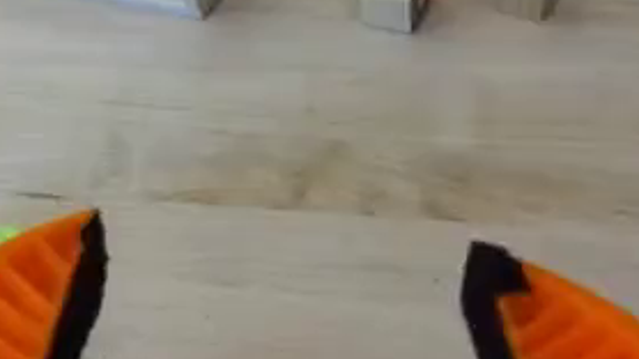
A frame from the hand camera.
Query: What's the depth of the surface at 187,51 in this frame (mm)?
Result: 509 millimeters
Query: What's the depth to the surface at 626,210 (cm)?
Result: 42.4 centimeters
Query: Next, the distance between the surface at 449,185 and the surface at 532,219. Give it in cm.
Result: 4.5 centimeters
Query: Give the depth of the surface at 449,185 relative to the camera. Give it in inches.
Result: 17.4 inches
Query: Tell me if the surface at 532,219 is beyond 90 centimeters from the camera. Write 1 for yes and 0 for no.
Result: 0
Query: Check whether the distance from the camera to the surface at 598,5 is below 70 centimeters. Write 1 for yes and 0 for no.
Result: 1
